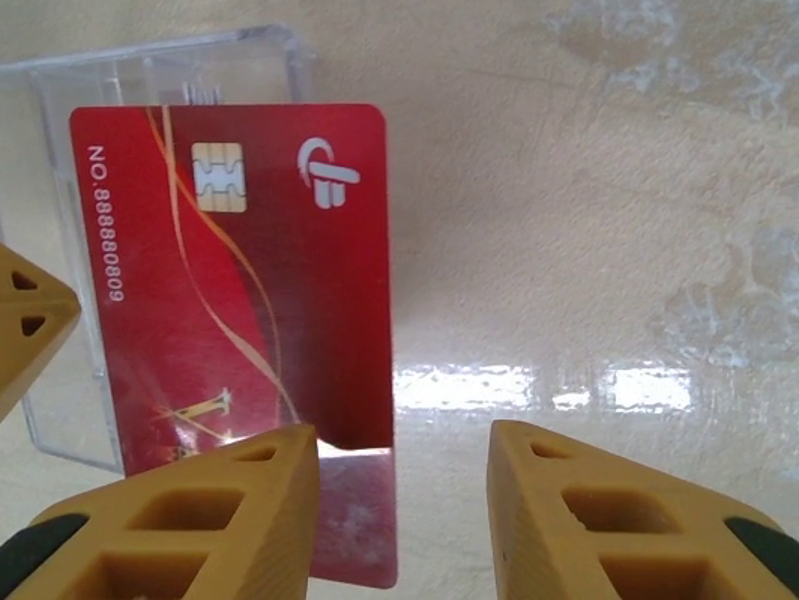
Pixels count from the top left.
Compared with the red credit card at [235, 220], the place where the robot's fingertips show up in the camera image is lower.
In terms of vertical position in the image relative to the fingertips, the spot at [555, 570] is further down.
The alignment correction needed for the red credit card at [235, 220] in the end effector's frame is 2.8 centimeters to the left and 3.2 centimeters up.
